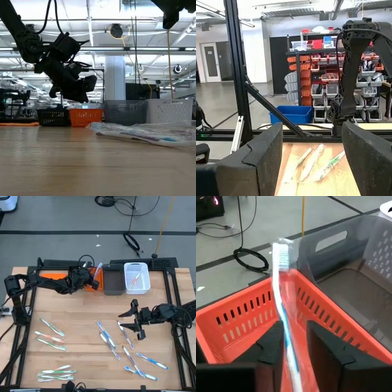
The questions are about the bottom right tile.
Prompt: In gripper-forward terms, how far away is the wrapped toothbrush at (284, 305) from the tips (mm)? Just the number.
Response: 55

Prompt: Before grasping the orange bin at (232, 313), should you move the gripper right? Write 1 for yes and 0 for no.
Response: 0

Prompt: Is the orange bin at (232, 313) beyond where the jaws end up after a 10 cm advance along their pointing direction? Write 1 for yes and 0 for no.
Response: 0

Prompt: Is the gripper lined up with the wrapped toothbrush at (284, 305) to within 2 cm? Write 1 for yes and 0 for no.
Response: 1

